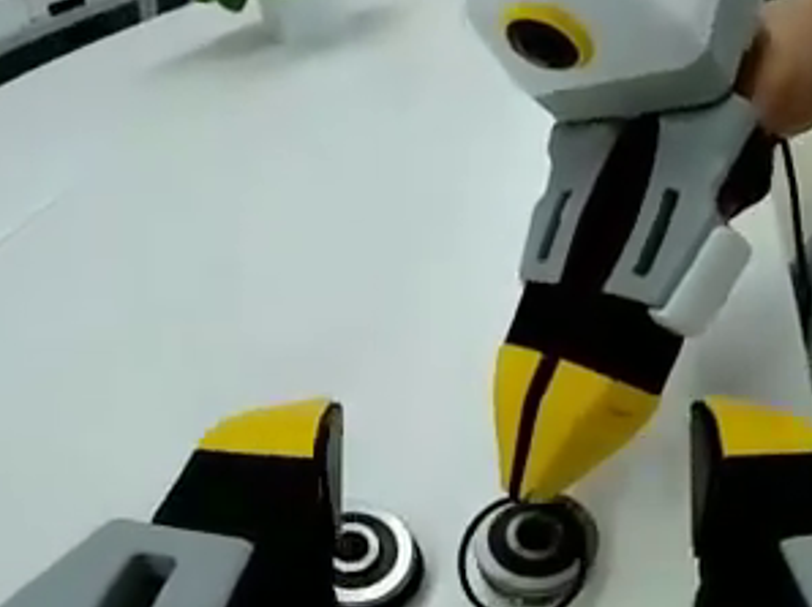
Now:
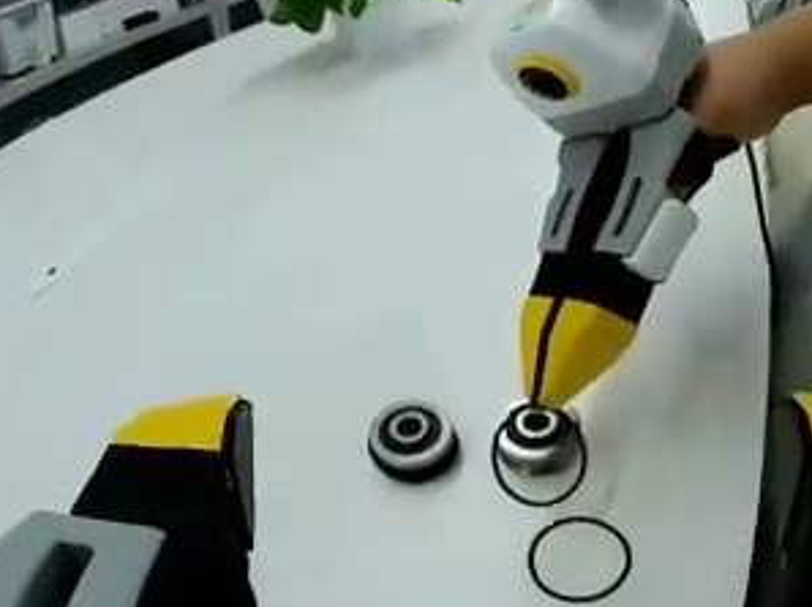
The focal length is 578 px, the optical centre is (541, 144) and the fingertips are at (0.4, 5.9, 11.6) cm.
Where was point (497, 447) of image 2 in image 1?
[480, 572]
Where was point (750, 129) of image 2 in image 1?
[802, 122]
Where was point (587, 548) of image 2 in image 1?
out of view
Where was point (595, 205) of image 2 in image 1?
[603, 223]
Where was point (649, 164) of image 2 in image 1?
[690, 172]
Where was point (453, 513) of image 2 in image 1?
out of view
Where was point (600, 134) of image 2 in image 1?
[613, 119]
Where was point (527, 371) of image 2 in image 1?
[504, 455]
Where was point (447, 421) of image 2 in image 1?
[406, 534]
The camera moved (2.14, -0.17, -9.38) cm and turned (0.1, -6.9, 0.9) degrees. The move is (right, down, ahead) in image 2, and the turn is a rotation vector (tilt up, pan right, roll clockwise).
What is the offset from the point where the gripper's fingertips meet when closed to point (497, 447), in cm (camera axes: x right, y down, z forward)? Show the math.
In image 1: (480, 572)
Lens distortion: too large to triangulate
Estimated depth ≈ 26.0 cm
Right of the camera ≈ -2.2 cm
Down from the camera ≈ 15.2 cm
Offset = (right, down, depth) − fingertips = (-2.2, 15.2, 26.0) − (0.4, 5.9, 11.6) = (-2.6, 9.3, 14.4) cm
Would closing now pinch that exact spot? no
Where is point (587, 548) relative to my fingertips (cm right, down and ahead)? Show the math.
In image 1: out of view, so can't triangulate
Estimated depth ≈ 20.7 cm
Right of the camera ≈ 2.0 cm
Down from the camera ≈ 17.7 cm
Offset = (right, down, depth) − fingertips = (2.0, 17.7, 20.7) − (0.4, 5.9, 11.6) = (1.6, 11.8, 9.1) cm
Would closing now pinch that exact spot? no
